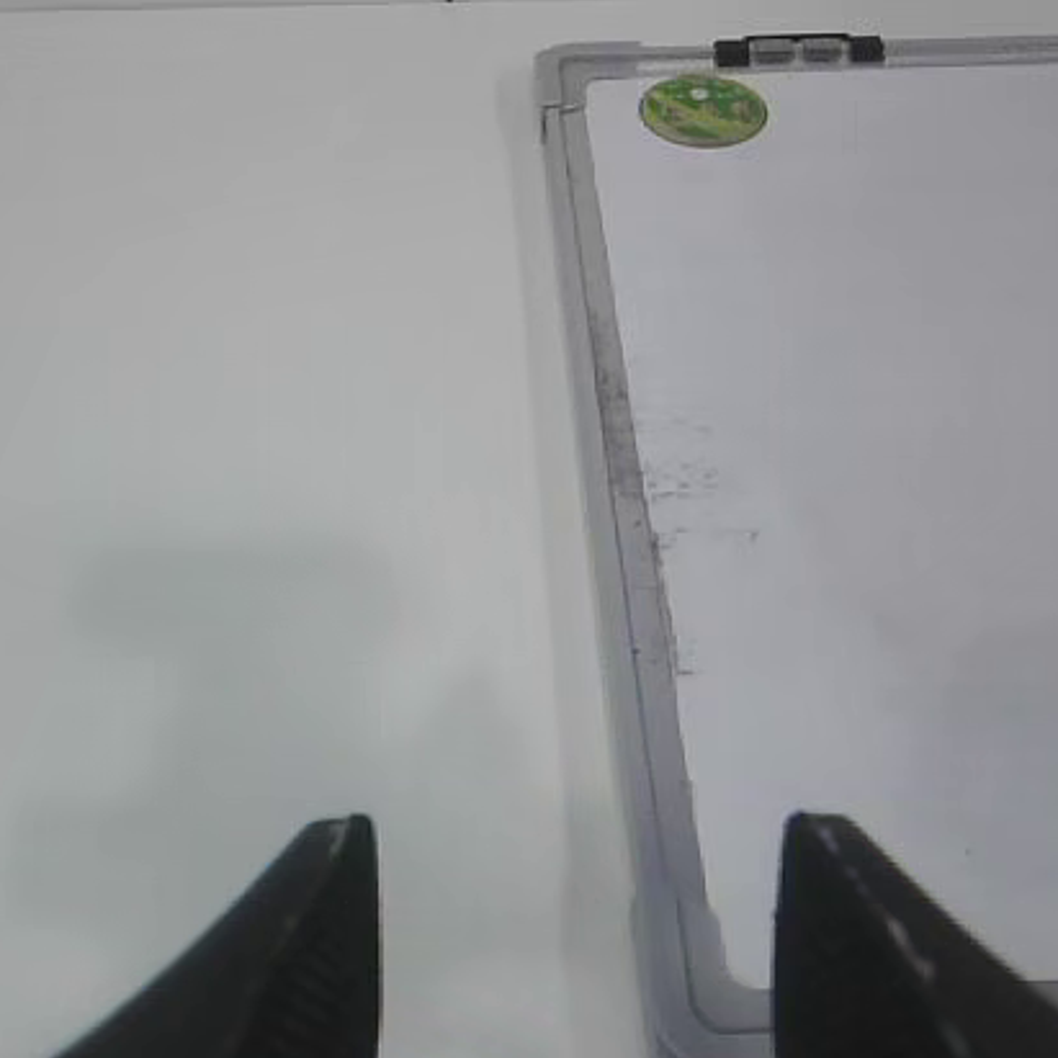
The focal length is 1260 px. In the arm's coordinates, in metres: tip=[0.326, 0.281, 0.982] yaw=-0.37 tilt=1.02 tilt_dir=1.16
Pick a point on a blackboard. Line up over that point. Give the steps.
Blackboard: pixel (616, 462)
Going straight down, the gripper lands: below the picture
Error right in the picture ≈ 0.027 m
Error up in the picture ≈ 0.231 m
Picture right, in the arm's axes = (cos(yaw), sin(yaw)) = (cos(-0.37), sin(-0.37)) = (0.932, -0.362)
Picture up, in the arm's axes = (-sin(yaw), cos(yaw)) = (0.362, 0.932)
Move = error right × picture right + error up × picture up = 0.027 × (0.932, -0.362) + 0.231 × (0.362, 0.932) = (0.109, 0.206) m
Goal = tip + move = (0.326, 0.281) + (0.109, 0.206) = (0.435, 0.487) m
Distance to move = √(0.109² + 0.206²) = 0.233 m
Lined up to begin with (within 0.02 m)? 0.233 ≥ 0.02, so no
